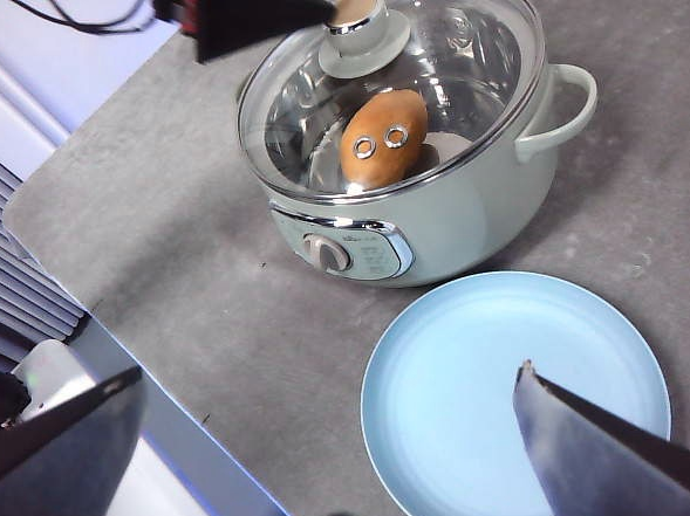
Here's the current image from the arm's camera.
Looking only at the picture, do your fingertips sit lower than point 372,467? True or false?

false

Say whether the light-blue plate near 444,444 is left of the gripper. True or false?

false

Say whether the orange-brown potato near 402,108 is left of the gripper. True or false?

false

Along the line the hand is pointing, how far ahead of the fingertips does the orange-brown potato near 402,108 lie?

approx. 33.3 centimeters

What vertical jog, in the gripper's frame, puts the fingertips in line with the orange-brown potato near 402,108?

up by 4.7 centimeters

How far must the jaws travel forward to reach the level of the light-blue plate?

approx. 19.7 centimeters

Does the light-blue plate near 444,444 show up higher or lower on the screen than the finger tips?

lower

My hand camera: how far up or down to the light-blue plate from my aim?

down by 17.6 centimeters

